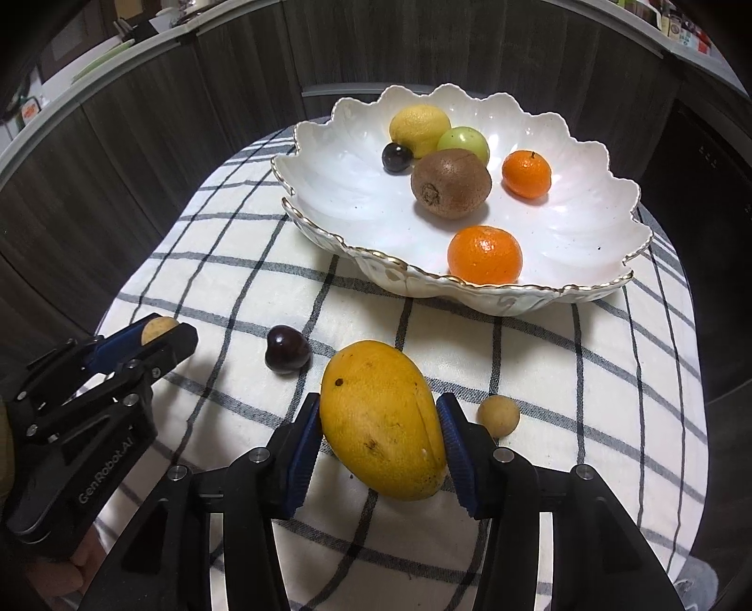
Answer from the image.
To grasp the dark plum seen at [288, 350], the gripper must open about 26 mm.
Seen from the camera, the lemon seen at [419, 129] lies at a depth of 216 mm.
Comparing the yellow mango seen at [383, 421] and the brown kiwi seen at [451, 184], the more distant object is the brown kiwi.
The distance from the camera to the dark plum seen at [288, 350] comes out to 153 mm.
